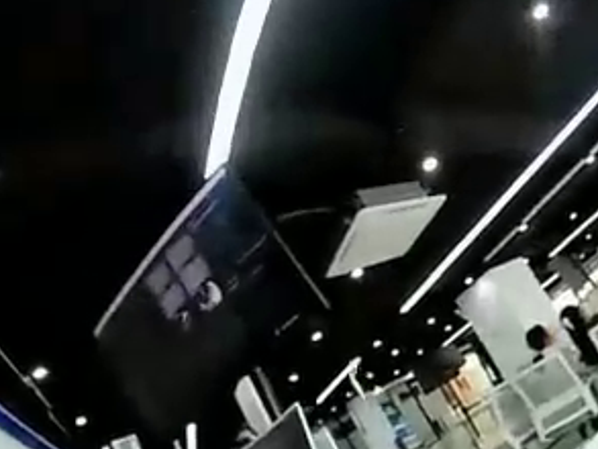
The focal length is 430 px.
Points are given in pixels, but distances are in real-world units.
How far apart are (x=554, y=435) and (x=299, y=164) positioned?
266.8 centimetres

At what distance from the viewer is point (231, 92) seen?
72.51 inches

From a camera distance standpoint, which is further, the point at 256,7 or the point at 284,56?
the point at 284,56

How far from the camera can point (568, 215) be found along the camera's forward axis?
4.83 meters

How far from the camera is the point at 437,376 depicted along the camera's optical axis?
456.7cm

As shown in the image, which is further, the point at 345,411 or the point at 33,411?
the point at 345,411

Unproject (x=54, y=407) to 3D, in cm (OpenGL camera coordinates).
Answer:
(-271.9, -172.6, -376.4)

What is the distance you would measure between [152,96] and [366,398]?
4.08 meters

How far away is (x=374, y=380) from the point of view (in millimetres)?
4886

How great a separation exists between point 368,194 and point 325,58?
1201mm

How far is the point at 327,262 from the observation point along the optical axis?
361.6 centimetres

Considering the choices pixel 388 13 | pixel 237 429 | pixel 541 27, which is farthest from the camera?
pixel 237 429

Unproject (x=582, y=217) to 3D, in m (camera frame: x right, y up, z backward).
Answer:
(3.597, 0.245, -4.696)

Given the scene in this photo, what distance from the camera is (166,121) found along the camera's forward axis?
2.37m

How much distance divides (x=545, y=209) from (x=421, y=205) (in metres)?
2.70

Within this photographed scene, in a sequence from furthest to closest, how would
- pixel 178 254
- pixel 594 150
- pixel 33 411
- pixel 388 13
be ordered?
pixel 594 150 > pixel 33 411 > pixel 388 13 > pixel 178 254

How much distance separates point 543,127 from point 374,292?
2.71 meters

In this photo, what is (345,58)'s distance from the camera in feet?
8.17

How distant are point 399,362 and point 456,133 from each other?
2.92 m

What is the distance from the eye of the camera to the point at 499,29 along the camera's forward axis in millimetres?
2599

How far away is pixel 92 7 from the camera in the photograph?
66.45 inches

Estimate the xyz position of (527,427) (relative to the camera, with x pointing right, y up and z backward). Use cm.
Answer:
(169.7, -149.4, -262.7)

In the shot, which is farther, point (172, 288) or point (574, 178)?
point (574, 178)
